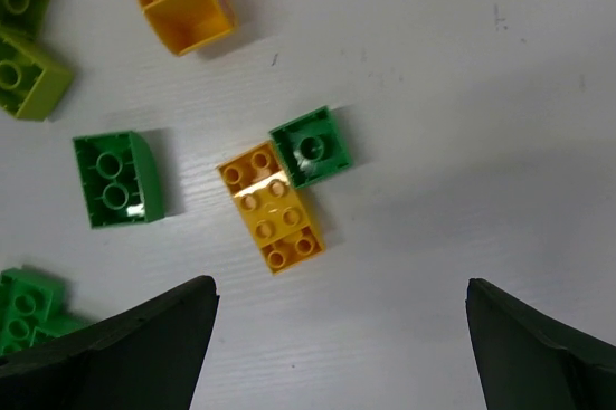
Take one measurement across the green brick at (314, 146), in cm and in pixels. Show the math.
Real size ≈ 3.1 cm
Endpoints: (283, 161), (340, 135)
Apparent size = sqrt((340 - 283)^2 + (161 - 135)^2) = 63 px
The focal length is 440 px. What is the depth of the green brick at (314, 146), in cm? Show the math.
Depth = focal length * real size / apparent size = 440 * 3.1 / 63 = 21.7 cm
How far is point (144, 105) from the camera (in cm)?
23.5
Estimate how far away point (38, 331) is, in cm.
24.0
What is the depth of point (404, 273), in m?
0.246
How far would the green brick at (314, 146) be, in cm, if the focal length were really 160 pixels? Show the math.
Depth = focal length * real size / apparent size = 160 * 3.1 / 63 = 7.9 cm
